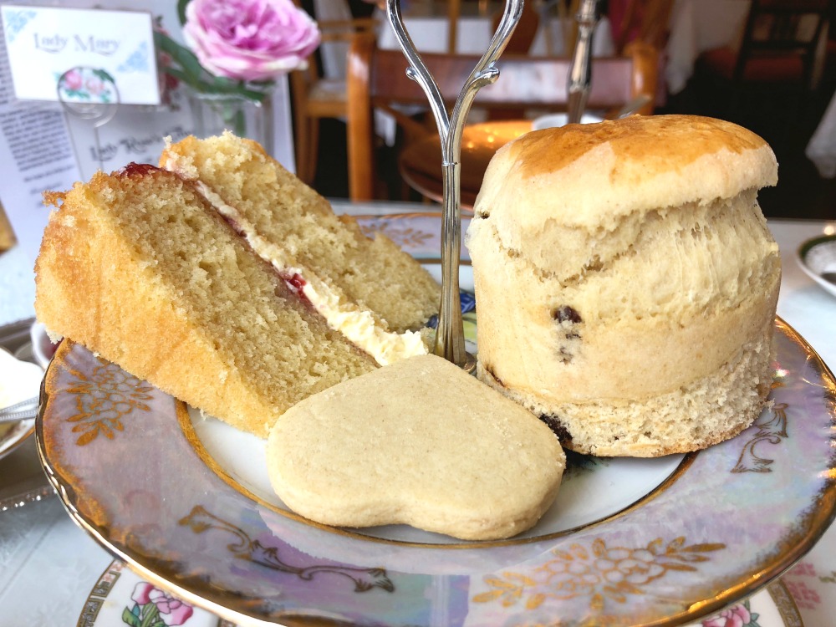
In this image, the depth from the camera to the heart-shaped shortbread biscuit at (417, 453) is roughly 8.7in.
